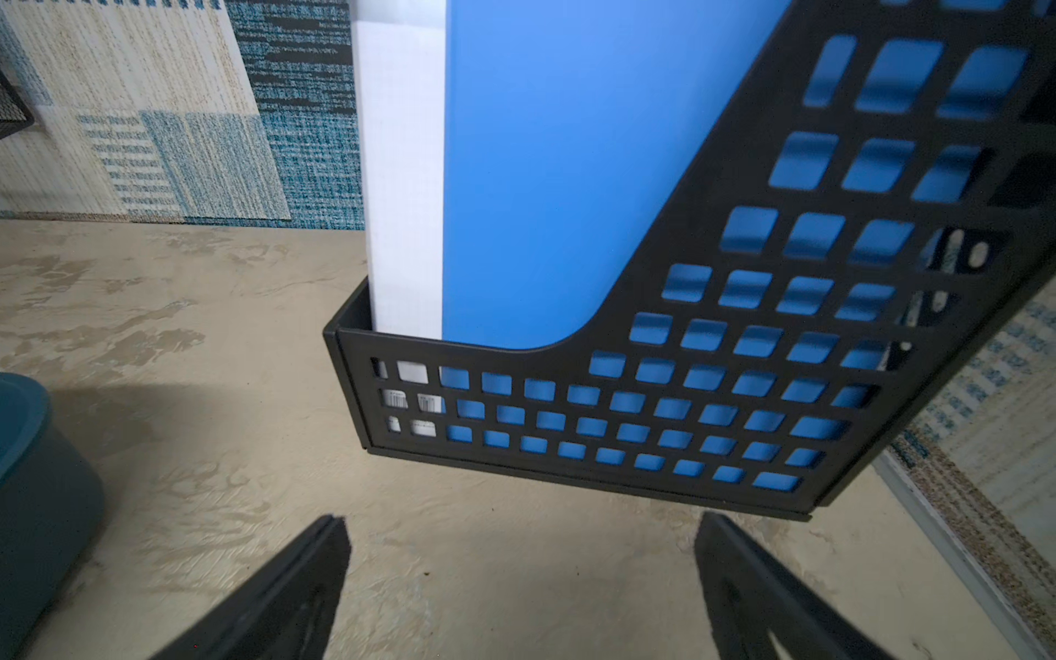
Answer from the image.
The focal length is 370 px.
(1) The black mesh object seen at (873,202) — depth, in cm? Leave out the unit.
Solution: 11.1
